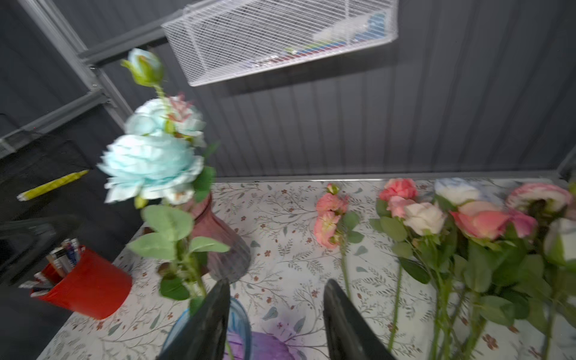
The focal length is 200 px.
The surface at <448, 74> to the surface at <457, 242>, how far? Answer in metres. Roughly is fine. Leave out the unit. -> 0.30
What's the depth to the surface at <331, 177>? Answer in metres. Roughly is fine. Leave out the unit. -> 0.62
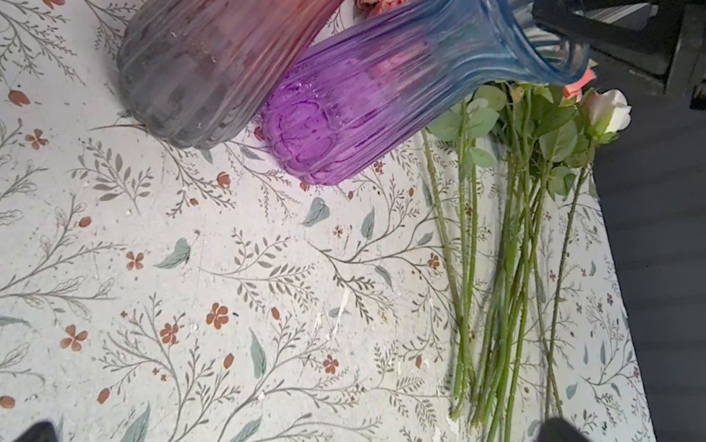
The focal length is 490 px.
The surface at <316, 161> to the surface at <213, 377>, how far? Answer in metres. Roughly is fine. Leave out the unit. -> 0.16
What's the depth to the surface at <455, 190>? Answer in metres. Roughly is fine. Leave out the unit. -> 0.56
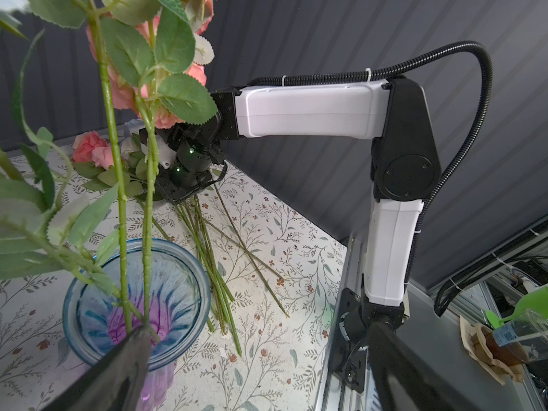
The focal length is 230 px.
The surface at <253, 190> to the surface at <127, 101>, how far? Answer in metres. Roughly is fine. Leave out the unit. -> 0.54
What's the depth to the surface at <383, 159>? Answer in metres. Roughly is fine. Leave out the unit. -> 0.28
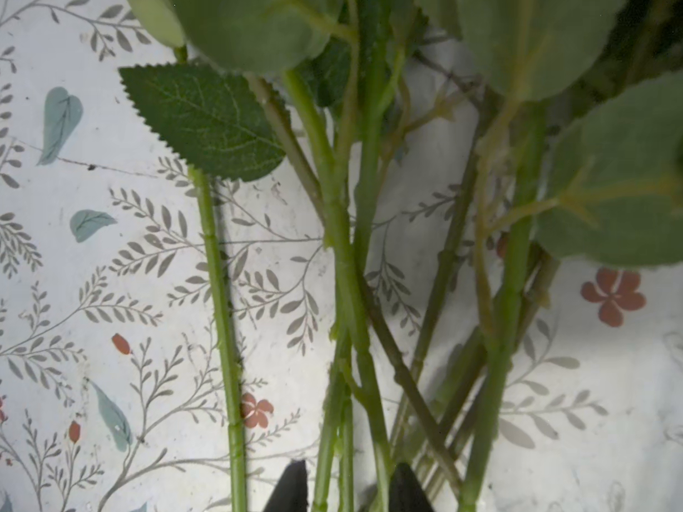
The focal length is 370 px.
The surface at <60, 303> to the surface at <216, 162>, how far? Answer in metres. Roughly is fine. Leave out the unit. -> 0.11
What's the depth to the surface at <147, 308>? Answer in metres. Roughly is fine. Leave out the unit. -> 0.15
